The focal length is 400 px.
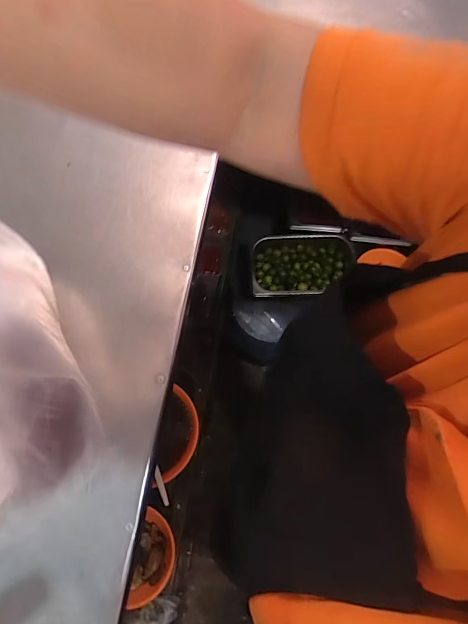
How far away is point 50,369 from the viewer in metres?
0.310

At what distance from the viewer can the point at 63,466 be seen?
1.042 feet

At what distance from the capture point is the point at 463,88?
193mm

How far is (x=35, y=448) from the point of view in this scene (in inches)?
11.68

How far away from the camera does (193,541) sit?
4.079 feet

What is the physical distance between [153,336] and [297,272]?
0.628m

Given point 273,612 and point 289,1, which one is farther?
point 289,1

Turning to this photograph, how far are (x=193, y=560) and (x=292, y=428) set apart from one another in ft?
1.803

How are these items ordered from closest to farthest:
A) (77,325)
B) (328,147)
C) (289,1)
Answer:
1. (328,147)
2. (77,325)
3. (289,1)

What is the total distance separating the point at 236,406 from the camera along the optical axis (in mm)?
1449

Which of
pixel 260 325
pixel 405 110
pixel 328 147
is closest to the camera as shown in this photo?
pixel 405 110

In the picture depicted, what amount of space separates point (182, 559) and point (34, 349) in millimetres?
1289

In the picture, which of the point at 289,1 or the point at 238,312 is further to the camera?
the point at 238,312

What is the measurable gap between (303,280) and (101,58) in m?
0.844

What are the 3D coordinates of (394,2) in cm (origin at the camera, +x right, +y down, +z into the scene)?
(26.1, -50.4, 64.4)

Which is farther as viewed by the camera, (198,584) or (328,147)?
(198,584)

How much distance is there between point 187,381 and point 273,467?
2.164 ft

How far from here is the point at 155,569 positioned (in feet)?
2.588

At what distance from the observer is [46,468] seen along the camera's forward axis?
0.304 m

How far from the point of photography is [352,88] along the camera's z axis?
21.0 cm

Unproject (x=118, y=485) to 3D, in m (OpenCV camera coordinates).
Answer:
(-0.113, 0.171, 0.390)

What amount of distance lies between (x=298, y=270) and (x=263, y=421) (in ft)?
2.207

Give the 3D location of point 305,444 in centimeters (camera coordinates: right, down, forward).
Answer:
(25.9, 48.2, 143.5)
